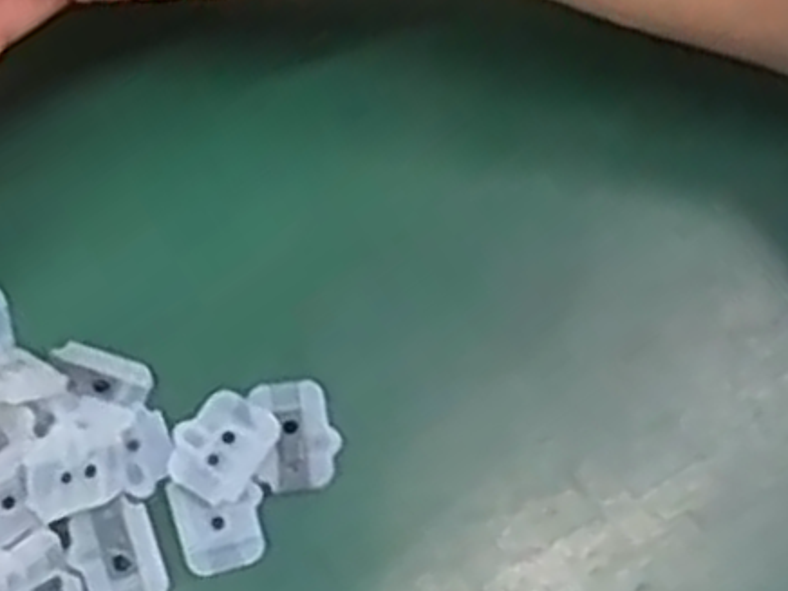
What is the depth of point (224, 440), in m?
0.261
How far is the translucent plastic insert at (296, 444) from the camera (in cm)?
26.8
